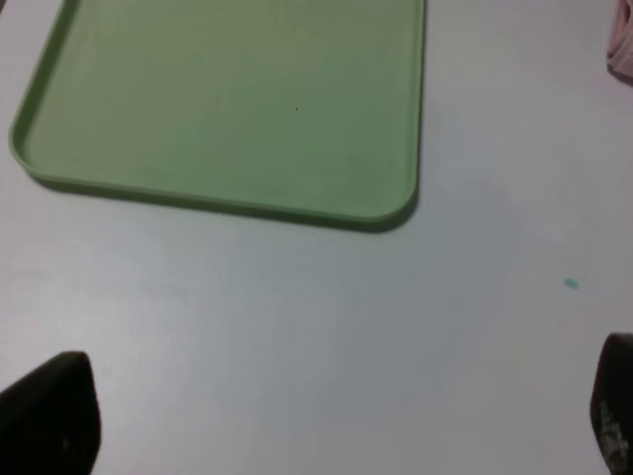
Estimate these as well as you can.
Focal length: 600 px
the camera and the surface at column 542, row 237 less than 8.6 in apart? No
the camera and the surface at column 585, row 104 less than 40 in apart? Yes
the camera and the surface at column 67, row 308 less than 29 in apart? Yes
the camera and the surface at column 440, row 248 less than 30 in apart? Yes
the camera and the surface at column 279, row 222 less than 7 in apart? No
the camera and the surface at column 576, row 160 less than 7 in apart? No
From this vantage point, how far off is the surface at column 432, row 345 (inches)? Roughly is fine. 13 in
